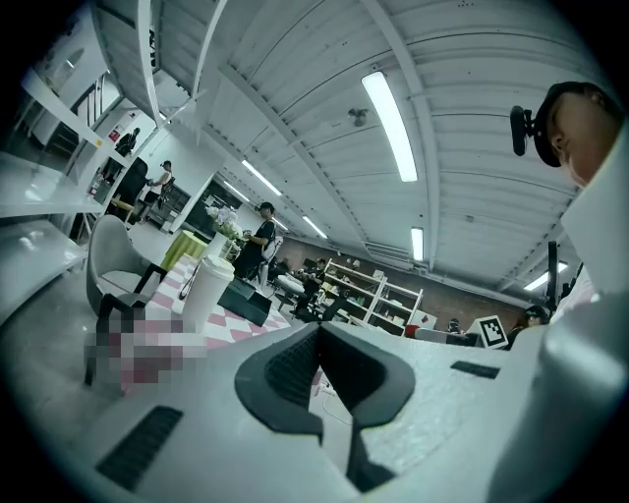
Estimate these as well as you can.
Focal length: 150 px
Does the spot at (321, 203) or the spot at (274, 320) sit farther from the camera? the spot at (321, 203)
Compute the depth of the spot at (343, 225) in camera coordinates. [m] approx. 4.46 m
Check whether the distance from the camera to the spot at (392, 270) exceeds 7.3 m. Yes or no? no
